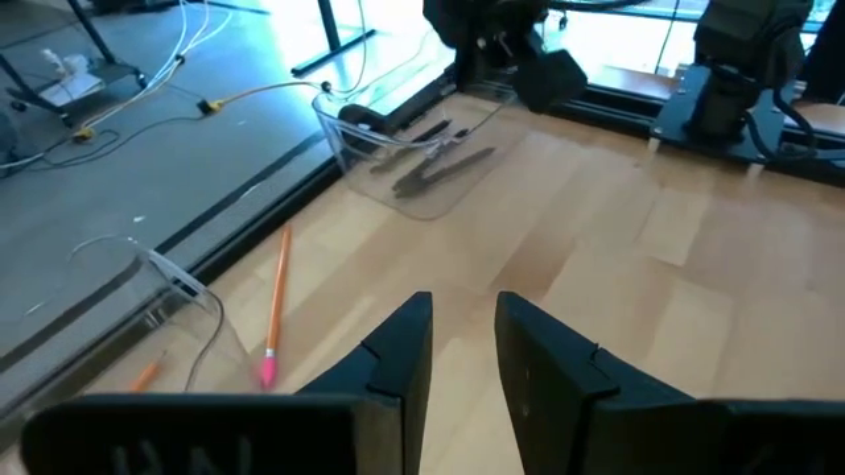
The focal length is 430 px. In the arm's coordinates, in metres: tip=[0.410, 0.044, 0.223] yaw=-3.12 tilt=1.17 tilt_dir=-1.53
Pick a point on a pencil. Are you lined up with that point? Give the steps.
Pencil: at (268, 368)
Going straight down, the gripper lands: below the image
Gap right in the image ~ -0.154 m
Gap up in the image ~ 0.120 m
Image right, in the arm's axes = (cos(yaw), sin(yaw)) = (cos(-3.12), sin(-3.12)) = (-1.000, -0.022)
Image up, in the arm's axes = (-sin(yaw), cos(yaw)) = (0.022, -1.000)
Move = gap right * image right + gap up * image up = -0.154 * (-1.000, -0.022) + 0.120 * (0.022, -1.000) = (0.157, -0.117) m
Target = tip + move = (0.410, 0.044) + (0.157, -0.117) = (0.567, -0.073) m
Distance to move = sqrt(0.157**2 + (-0.117)**2) = 0.196 m
Lined up (within 0.02 m)? 0.196 >= 0.02, so no
